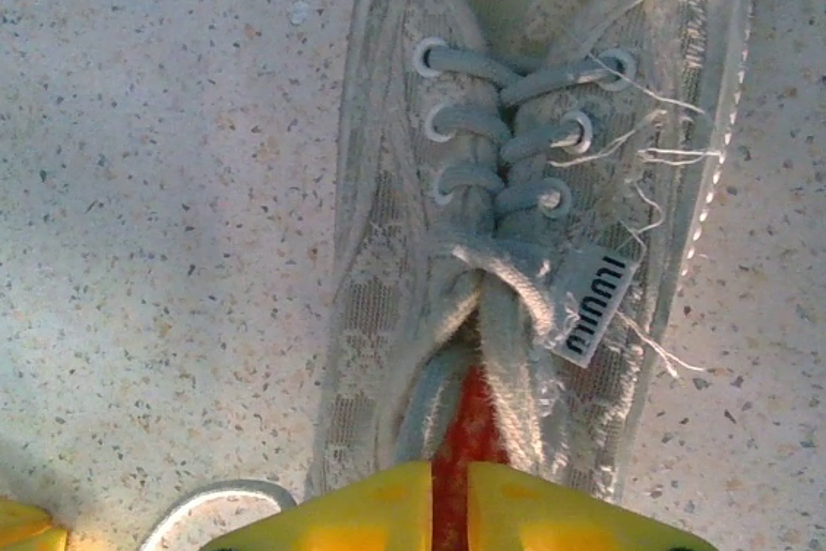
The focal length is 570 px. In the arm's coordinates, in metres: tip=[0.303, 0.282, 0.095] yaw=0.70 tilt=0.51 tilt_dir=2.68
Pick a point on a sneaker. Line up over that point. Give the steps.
Sneaker: at (395, 257)
Spot straight below the gripper: (452, 484)
Gap right in the picture ≈ -0.018 m
Gap up in the picture ≈ 0.040 m
Picture right, in the arm's axes = (cos(yaw), sin(yaw)) = (cos(0.70), sin(0.70)) = (0.765, 0.644)
Picture up, in the arm's axes = (-sin(yaw), cos(yaw)) = (-0.644, 0.765)
Move = gap right × picture right + gap up × picture up = -0.018 × (0.765, 0.644) + 0.040 × (-0.644, 0.765) = (-0.040, 0.019) m
Target = tip + move = (0.303, 0.282) + (-0.040, 0.019) = (0.263, 0.301) m
Distance to move = √((-0.040)² + 0.019²) = 0.044 m
Lined up before moving (within 0.02 m)? 0.044 ≥ 0.02, so no
